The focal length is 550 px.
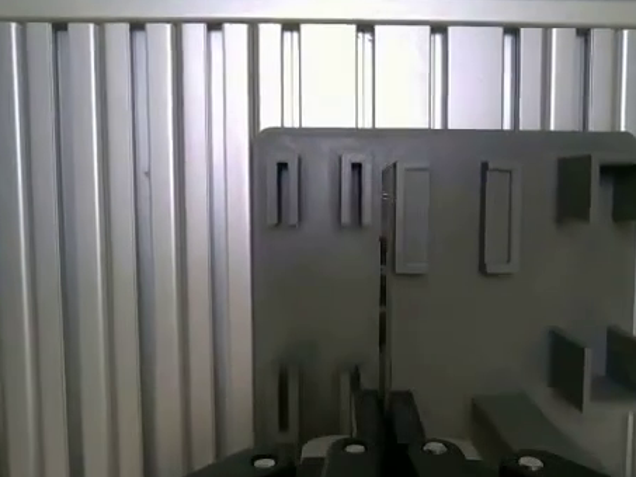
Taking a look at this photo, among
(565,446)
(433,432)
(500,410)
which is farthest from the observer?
(433,432)

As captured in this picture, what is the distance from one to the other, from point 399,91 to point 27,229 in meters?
0.210

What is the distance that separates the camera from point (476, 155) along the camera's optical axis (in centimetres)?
28.9

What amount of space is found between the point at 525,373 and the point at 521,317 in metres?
0.031

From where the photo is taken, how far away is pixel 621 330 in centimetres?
28.9

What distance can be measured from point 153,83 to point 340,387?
0.620ft

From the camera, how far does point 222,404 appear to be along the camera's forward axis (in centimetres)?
30.4

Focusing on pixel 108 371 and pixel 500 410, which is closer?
pixel 500 410

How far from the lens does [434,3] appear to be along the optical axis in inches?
11.47

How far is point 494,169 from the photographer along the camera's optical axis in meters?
0.280

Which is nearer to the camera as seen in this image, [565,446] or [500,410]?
[565,446]

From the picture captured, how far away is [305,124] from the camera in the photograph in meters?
0.294

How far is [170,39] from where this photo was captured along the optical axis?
0.954 feet

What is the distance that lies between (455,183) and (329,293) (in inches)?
3.50

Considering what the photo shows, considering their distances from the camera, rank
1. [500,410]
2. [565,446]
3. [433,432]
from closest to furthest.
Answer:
[565,446]
[500,410]
[433,432]

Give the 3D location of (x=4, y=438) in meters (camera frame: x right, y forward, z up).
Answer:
(-0.169, 0.303, -0.108)

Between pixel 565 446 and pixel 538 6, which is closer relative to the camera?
pixel 565 446

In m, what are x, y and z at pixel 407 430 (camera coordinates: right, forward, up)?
(0.020, 0.122, -0.043)

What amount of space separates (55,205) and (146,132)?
0.201ft

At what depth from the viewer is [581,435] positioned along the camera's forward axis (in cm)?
30.1

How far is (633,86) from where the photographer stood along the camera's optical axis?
0.972ft

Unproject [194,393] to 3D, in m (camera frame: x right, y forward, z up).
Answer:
(-0.067, 0.303, -0.084)

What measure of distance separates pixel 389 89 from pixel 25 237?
0.683 feet
